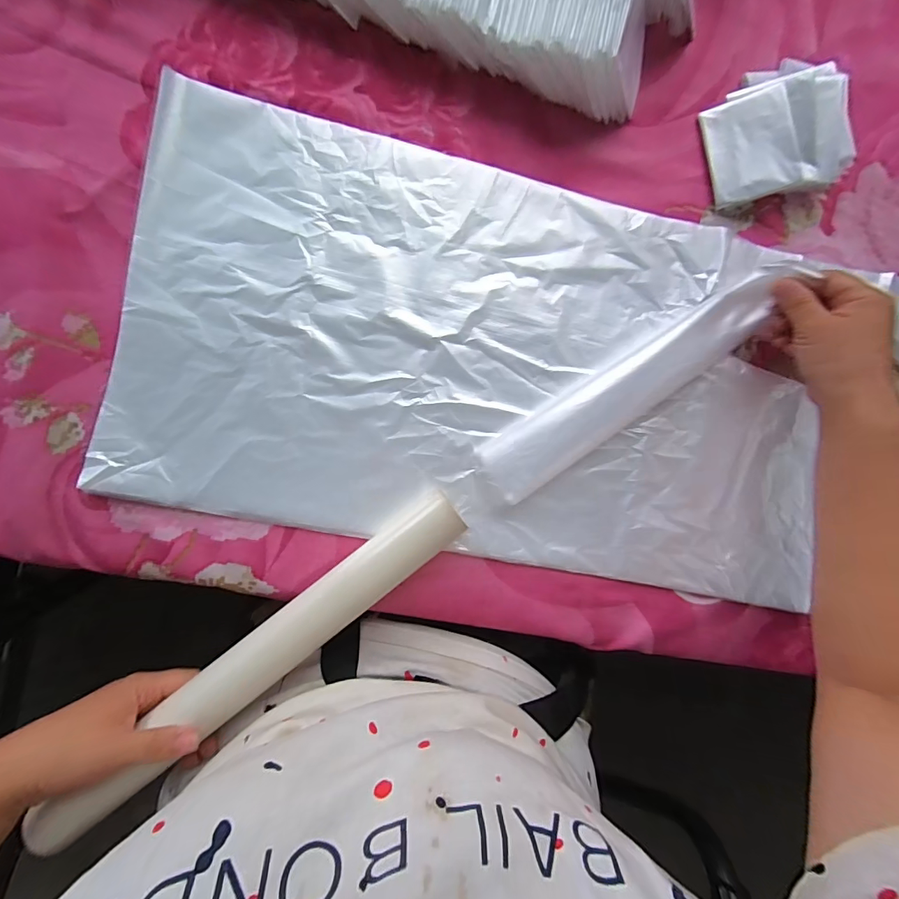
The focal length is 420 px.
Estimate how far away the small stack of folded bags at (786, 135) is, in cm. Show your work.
Edge pixels: (703, 147), (848, 110)
True span ≈ 12.6 cm
Span in the image = √((848 - 703)² + (147 - 110)²) = 150 px
Depth = focal length · true span / span in the image = 420 · 12.6 / 150 = 35.3 cm
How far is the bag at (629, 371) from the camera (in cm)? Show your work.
Edge pixels: (486, 485), (808, 267)
True span ≈ 31.4 cm
Span in the image = √((808 - 486)² + (485 - 267)²) = 389 px
Depth = focal length · true span / span in the image = 420 · 31.4 / 389 = 33.9 cm
